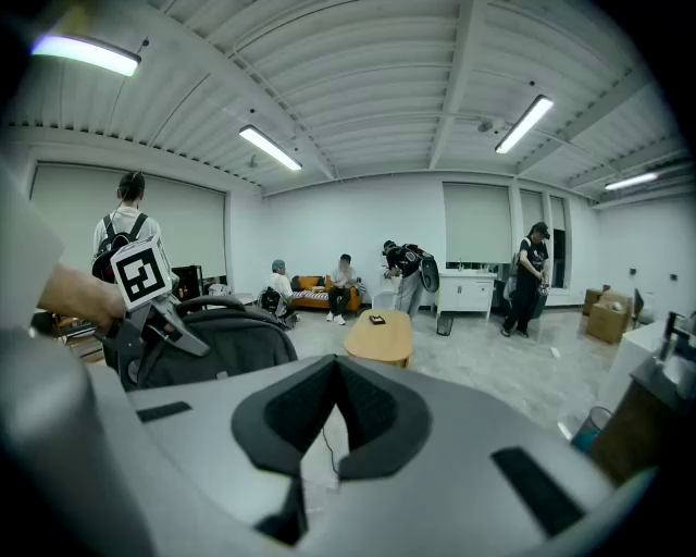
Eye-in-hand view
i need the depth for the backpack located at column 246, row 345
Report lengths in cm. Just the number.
24
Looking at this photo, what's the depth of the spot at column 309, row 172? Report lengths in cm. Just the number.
289
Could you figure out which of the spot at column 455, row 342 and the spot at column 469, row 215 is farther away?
spot at column 469, row 215
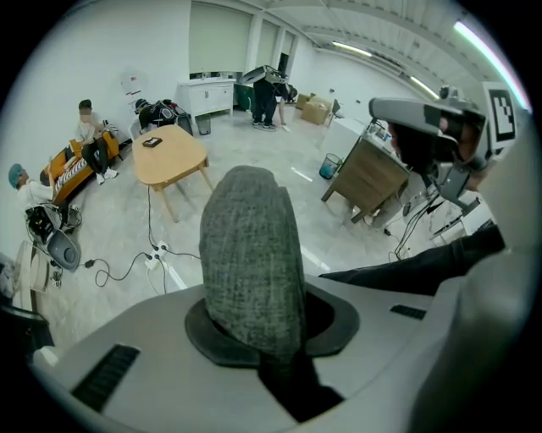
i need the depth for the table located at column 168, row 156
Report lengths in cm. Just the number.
68
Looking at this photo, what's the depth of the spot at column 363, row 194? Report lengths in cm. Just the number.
94
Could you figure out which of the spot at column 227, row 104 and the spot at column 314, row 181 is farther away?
spot at column 227, row 104
